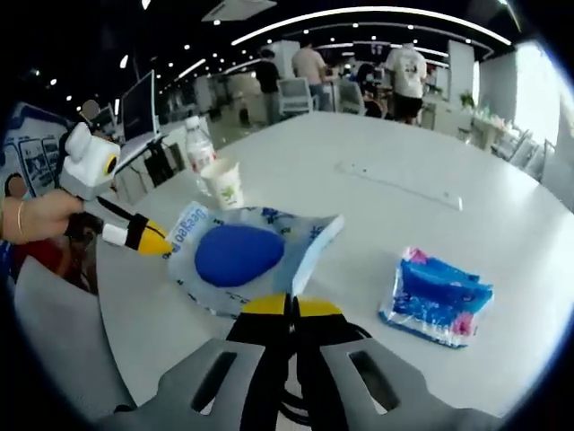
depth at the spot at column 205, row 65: 3624 mm
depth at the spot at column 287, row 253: 164 mm
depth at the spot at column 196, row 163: 339 mm
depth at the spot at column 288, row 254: 162 mm
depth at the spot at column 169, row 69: 3140 mm
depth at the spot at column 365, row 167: 412 mm
